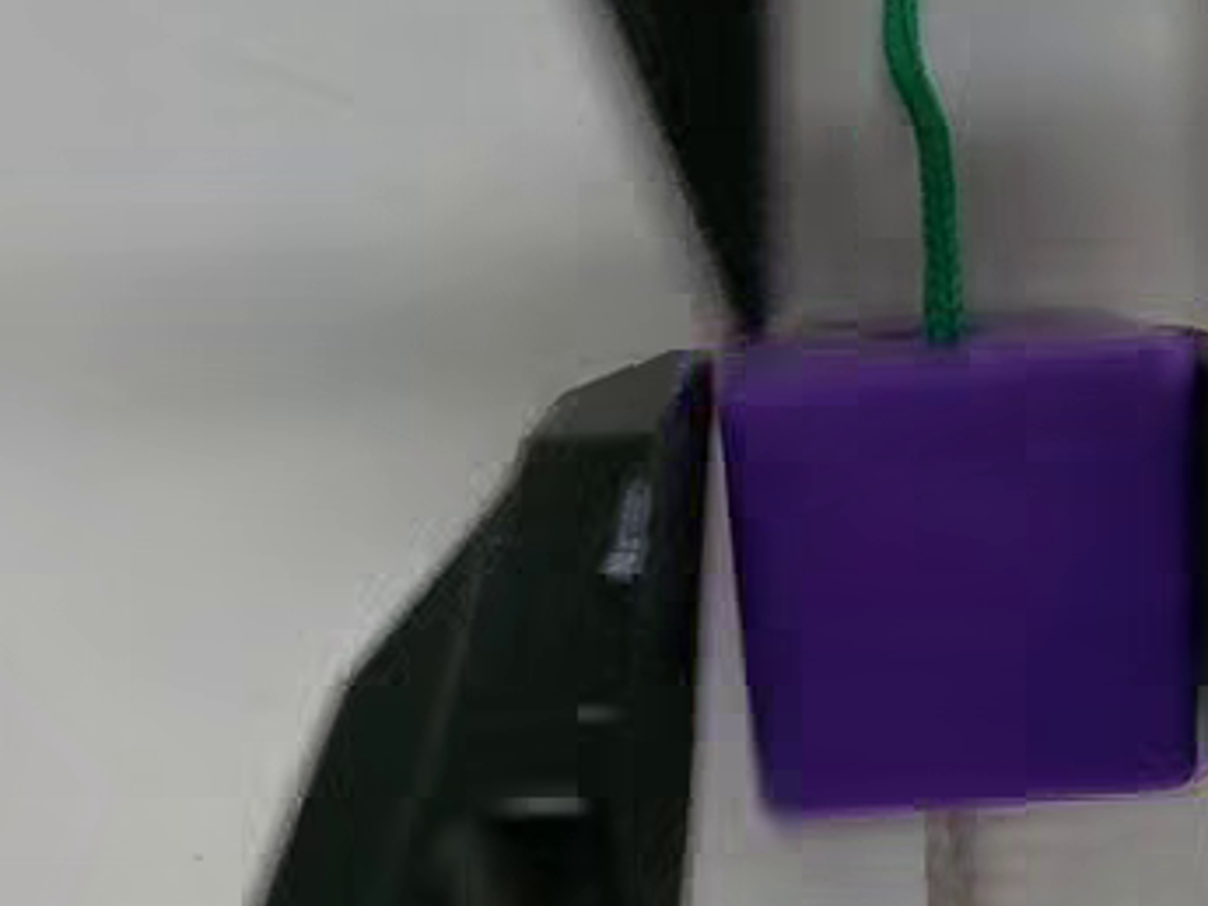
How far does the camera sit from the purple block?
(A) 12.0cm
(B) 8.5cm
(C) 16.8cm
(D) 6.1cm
(B)
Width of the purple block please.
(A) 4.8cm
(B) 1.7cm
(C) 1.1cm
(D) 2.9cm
(D)
